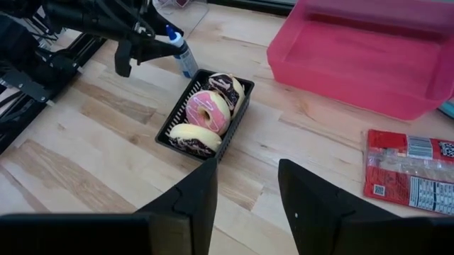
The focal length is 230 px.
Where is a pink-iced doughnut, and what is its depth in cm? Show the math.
Location: (207, 107)
Edge pixels: (187, 102), (230, 118)
Span in pixels = √((230 − 187)² + (118 − 102)²) = 46 px
True span ≈ 7.9 cm
Distance = focal length × true span ÷ span in pixels = 230 × 7.9 ÷ 46 = 39.5 cm
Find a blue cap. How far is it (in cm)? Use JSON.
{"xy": [171, 32], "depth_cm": 42.2}
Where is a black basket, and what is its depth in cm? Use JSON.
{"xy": [177, 116], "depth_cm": 40.0}
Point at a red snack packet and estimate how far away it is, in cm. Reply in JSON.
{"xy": [408, 159], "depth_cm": 31.5}
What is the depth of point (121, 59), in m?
0.35
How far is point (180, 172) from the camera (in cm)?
39.9
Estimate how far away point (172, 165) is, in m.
0.41
